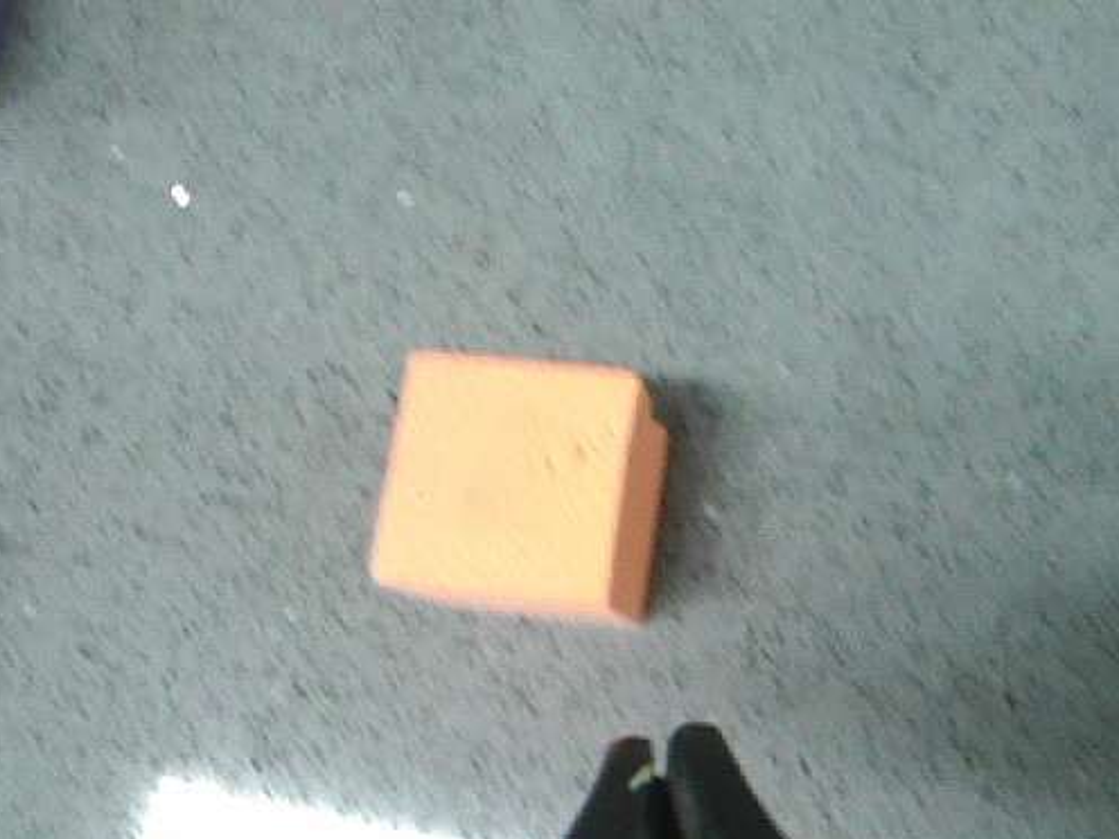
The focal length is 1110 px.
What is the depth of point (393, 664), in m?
0.331
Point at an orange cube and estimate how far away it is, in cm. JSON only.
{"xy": [524, 463], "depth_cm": 27.2}
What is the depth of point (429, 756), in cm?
32.4
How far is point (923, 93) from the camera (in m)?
0.344
